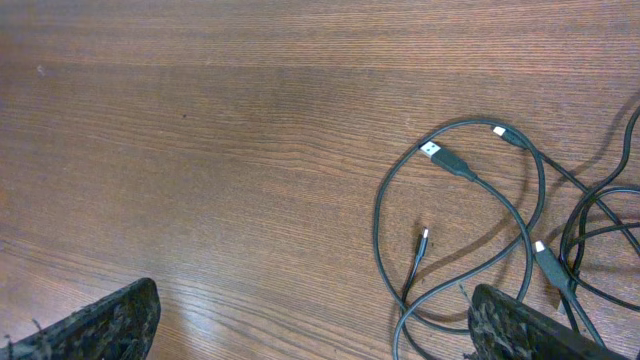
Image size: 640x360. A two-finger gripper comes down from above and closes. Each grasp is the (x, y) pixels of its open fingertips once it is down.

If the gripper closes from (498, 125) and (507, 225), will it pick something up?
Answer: No

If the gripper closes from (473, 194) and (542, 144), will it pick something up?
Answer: Yes

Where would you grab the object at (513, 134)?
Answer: [[453, 194], [562, 176]]

